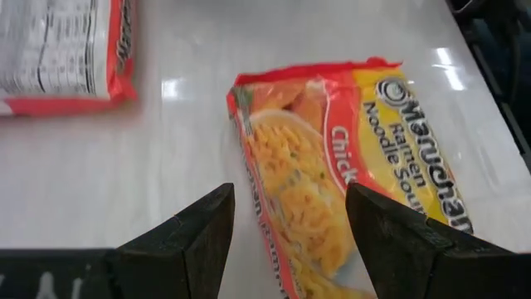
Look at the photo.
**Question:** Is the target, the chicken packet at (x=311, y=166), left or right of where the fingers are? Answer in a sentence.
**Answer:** The chicken packet at (x=311, y=166) is positioned to the gripper's right.

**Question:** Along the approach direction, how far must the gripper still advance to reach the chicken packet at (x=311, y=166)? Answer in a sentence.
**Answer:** The remaining forward travel before the fingers are even with the chicken packet at (x=311, y=166) is 2.5 centimeters.

